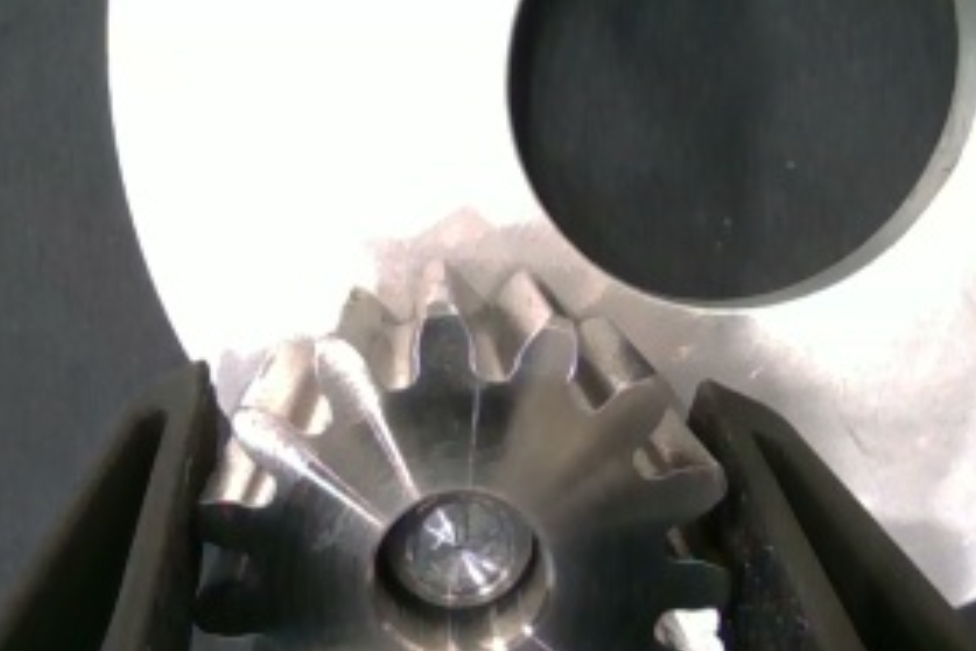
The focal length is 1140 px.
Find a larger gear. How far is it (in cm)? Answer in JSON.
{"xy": [453, 603], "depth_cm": 10.8}
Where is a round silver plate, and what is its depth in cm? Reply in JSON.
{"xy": [281, 110], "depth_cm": 12.6}
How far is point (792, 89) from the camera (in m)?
0.128
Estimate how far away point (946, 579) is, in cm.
13.9
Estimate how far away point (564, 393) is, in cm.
10.1
